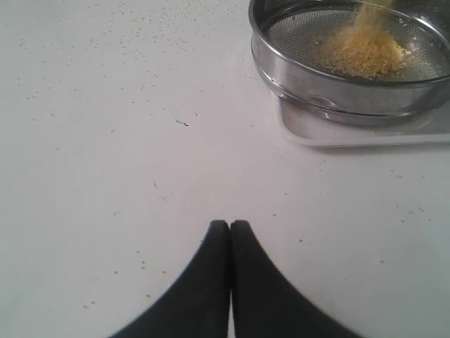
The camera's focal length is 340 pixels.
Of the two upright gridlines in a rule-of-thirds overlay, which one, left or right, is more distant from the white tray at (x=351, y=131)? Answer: left
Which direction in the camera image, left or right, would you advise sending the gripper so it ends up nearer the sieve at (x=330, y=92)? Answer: right
